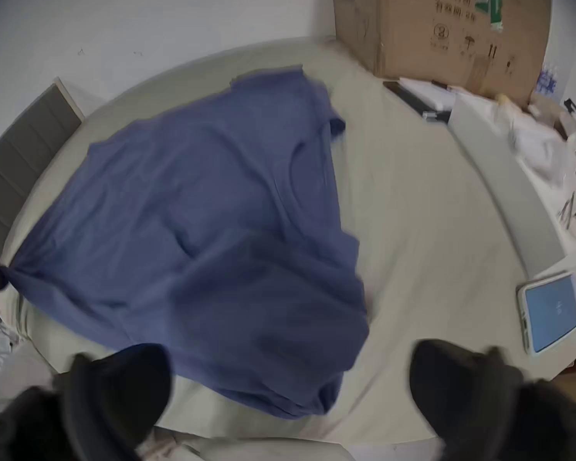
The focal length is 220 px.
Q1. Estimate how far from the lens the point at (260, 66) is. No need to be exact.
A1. Approx. 19 inches.

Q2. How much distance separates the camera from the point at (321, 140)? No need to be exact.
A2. Approx. 10 inches.

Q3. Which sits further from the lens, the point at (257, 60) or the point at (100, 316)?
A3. The point at (257, 60).

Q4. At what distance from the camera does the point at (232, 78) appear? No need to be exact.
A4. Approx. 18 inches.

